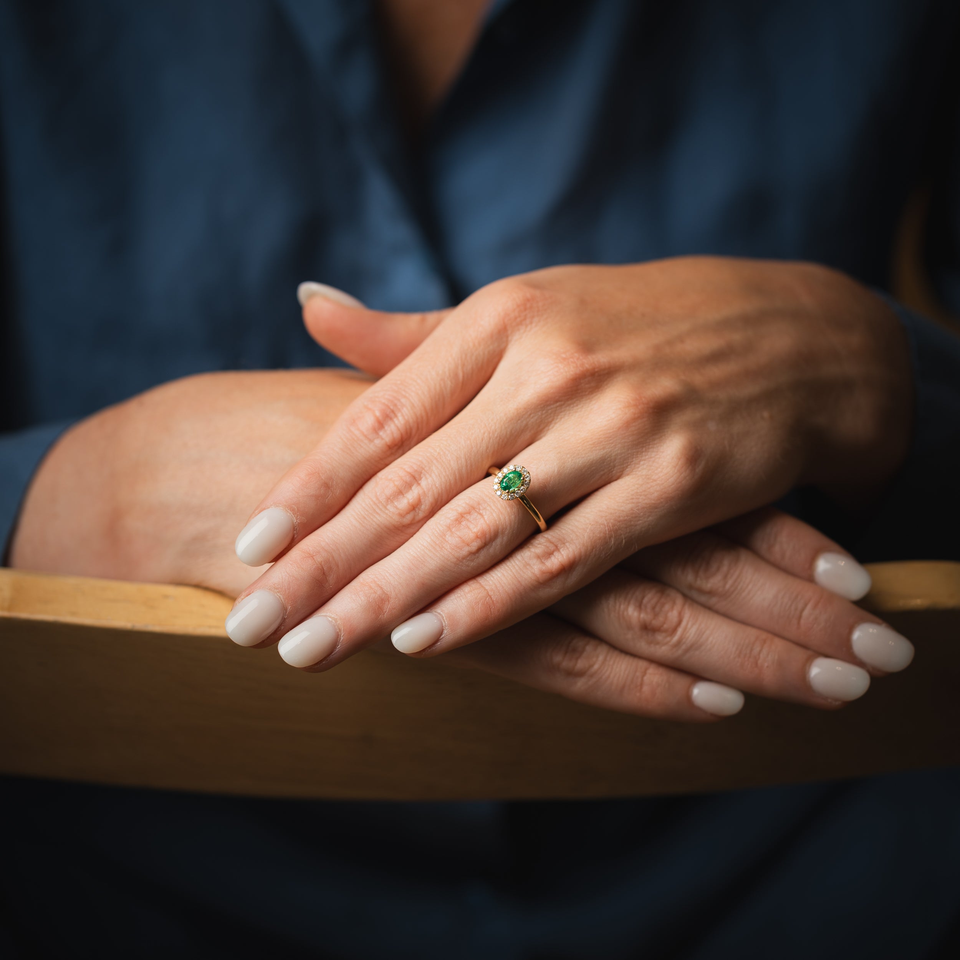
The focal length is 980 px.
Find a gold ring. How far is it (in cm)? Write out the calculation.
Location: (515, 489)
Edge pixels: (494, 467), (545, 532)
Span in the image = √((545 - 494)² + (532 - 467)²) = 83 px
True span ≈ 1.9 cm
Depth = focal length × true span / span in the image = 980 × 1.9 / 83 = 22.4 cm
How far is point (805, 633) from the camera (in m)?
0.235
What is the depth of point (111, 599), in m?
0.203
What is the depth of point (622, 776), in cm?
24.1
